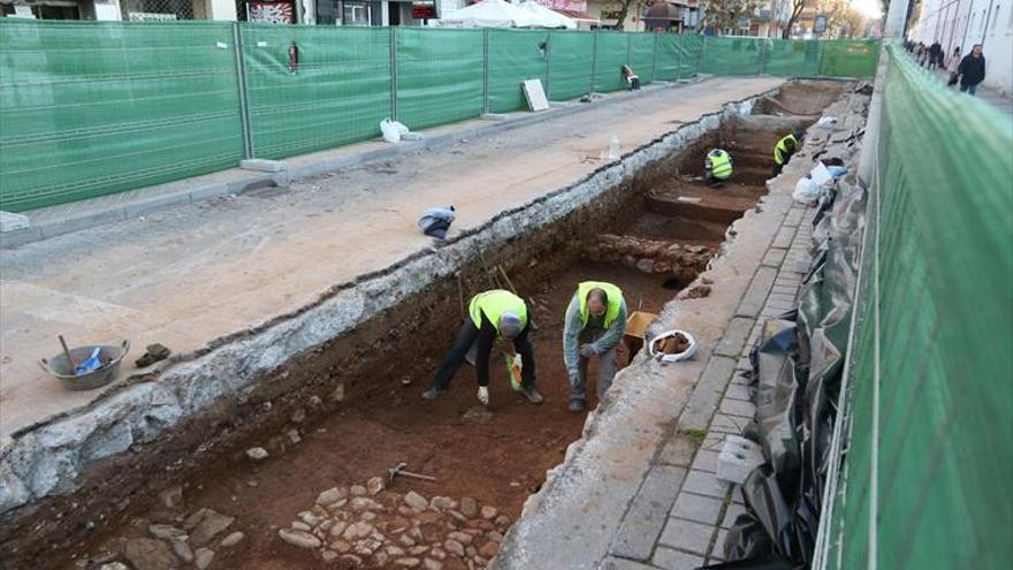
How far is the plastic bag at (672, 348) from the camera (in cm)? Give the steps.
Edge pixels: (647, 346), (697, 346)
Real size ≈ 36.1 cm
Size in pixels = 697 − 647 = 50 px
Focal length ≈ 760 px
Distance from the camera = focal length × real size / size in pixels = 760 × 36.1 / 50 = 548.7 cm
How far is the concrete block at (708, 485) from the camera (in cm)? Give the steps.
Edge pixels: (685, 479), (728, 488)
Real size ≈ 23.2 cm
Size in pixels = √((728 − 685)² + (488 − 479)²) = 44 px
Distance from the camera = focal length × real size / size in pixels = 760 × 23.2 / 44 = 400.7 cm
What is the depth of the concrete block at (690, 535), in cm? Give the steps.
Edge pixels: (663, 530), (710, 541)
Real size ≈ 23.2 cm
Size in pixels = √((710 − 663)² + (541 − 530)²) = 48 px
Distance from the camera = focal length × real size / size in pixels = 760 × 23.2 / 48 = 367.3 cm
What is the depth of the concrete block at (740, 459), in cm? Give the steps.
Edge pixels: (738, 435), (738, 484)
Real size ≈ 25.3 cm
Size in pixels = 484 − 435 = 49 px
Distance from the camera = focal length × real size / size in pixels = 760 × 25.3 / 49 = 392.4 cm
